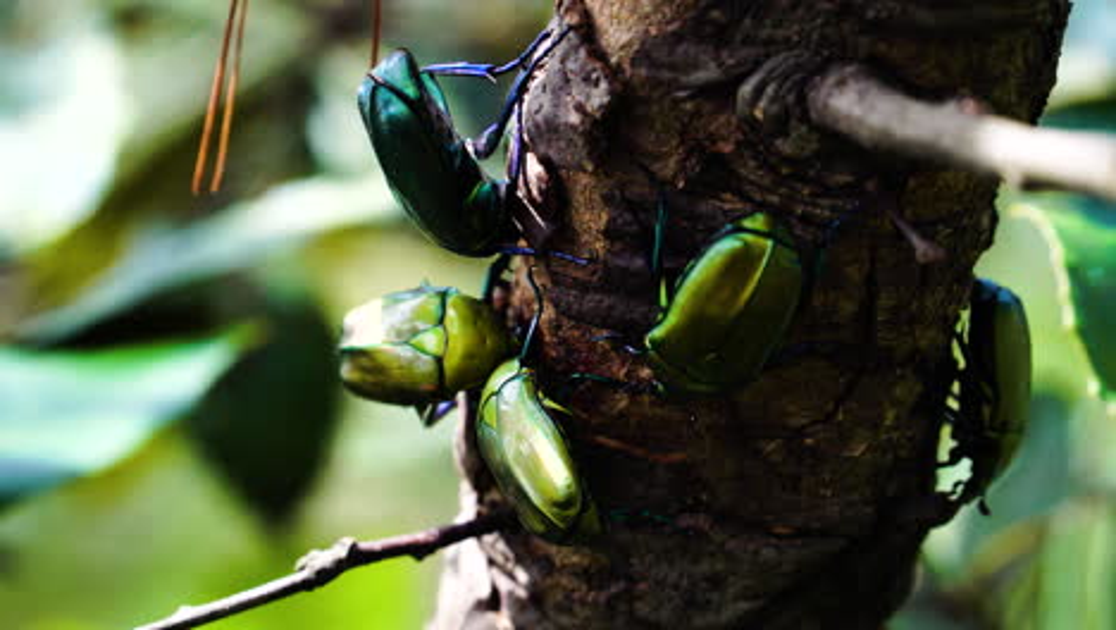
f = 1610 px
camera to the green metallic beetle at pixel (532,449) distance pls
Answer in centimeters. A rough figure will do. ~17 cm
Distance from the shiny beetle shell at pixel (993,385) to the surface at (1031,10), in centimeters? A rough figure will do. ~5 cm
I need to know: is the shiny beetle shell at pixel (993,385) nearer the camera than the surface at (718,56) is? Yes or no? no
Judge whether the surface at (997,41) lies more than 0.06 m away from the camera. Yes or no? yes
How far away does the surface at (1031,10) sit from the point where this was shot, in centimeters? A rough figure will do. ~15 cm
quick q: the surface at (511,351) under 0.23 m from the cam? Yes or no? yes
